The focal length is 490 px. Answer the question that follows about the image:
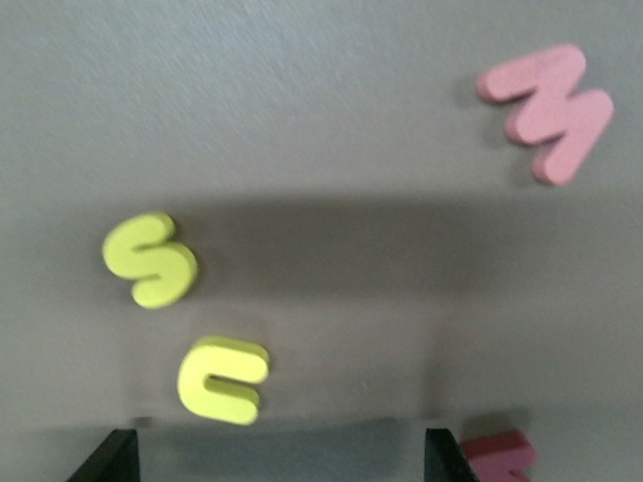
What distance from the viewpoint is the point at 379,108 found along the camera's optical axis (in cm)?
13.0

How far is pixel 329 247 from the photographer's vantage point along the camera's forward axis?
0.138 m

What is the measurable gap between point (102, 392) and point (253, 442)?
4.9 centimetres

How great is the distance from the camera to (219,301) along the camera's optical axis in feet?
0.460

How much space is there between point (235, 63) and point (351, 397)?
0.334 ft

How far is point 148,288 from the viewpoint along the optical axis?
0.132 meters

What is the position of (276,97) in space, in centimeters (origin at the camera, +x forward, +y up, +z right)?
(12.9, 3.8, -1.2)

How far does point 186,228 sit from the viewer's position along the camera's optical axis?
0.135 metres

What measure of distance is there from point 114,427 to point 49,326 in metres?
0.037

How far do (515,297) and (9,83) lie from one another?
0.151 metres

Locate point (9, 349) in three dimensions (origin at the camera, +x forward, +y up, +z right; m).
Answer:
(0.141, -0.033, -0.093)

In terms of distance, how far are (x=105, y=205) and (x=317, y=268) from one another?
6.1 centimetres

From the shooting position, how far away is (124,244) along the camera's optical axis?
0.422ft

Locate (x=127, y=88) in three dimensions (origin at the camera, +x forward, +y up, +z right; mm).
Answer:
(127, 40, -51)

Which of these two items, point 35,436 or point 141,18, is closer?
point 141,18

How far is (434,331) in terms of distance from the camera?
144 millimetres

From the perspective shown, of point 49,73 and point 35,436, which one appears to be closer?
point 49,73

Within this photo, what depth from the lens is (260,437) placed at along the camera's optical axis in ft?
0.493

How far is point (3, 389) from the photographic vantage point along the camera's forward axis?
14.4 centimetres
